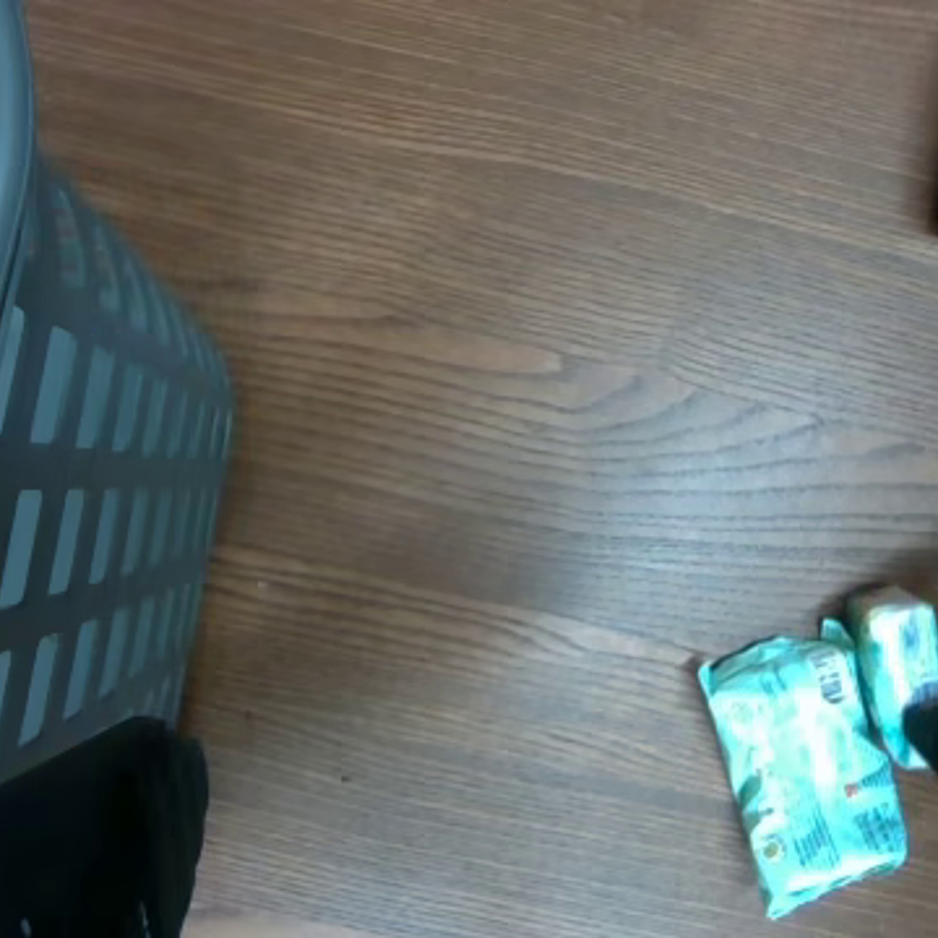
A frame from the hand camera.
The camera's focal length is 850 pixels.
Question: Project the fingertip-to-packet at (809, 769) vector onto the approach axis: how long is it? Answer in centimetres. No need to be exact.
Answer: 22 cm.

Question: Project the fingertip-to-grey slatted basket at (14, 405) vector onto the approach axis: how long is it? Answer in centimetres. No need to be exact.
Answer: 9 cm.

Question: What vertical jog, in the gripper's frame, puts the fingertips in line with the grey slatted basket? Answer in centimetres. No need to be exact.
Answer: Up 1 cm.

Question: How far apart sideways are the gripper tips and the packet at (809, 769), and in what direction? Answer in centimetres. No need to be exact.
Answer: Right 10 cm.

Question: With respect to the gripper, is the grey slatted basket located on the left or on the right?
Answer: Left.

